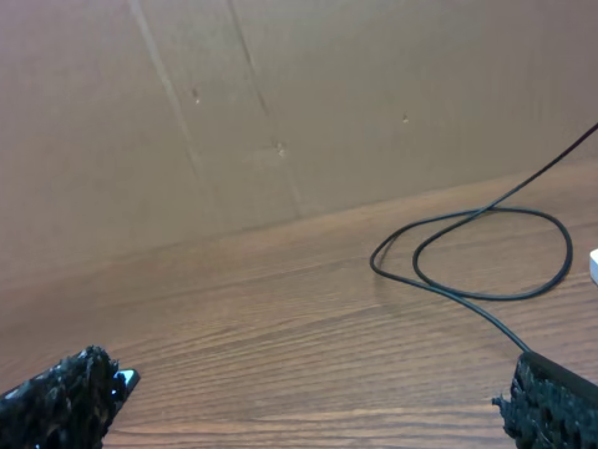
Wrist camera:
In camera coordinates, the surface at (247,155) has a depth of 63 centimetres.
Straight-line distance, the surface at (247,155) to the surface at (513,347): 45 centimetres.
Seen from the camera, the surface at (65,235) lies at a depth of 77 centimetres.
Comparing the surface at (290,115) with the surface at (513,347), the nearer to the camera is the surface at (513,347).
